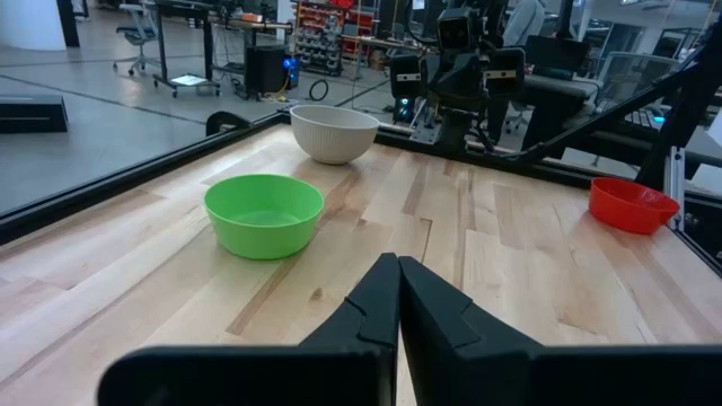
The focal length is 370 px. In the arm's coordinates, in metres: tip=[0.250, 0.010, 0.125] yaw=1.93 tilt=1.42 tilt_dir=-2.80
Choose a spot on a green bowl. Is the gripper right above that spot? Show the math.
Green bowl: pixel (264, 208)
Going straight down, the gripper lands: below the picture
Offset right in the picture ≈ -0.111 m
Offset up in the picture ≈ 0.290 m
Picture right, in the arm's axes = (cos(yaw), sin(yaw)) = (cos(1.93), sin(1.93)) = (-0.352, 0.936)
Picture up, in the arm's axes = (-sin(yaw), cos(yaw)) = (-0.936, -0.352)
Move = offset right * picture right + offset up * picture up = -0.111 * (-0.352, 0.936) + 0.290 * (-0.936, -0.352) = (-0.232, -0.206) m
Target = tip + move = (0.250, 0.010) + (-0.232, -0.206) = (0.018, -0.196) m
Length of the move = sqrt((-0.232)^2 + (-0.206)^2) = 0.310 m
Lined up (within 0.02 m)? 0.310 >= 0.02, so no
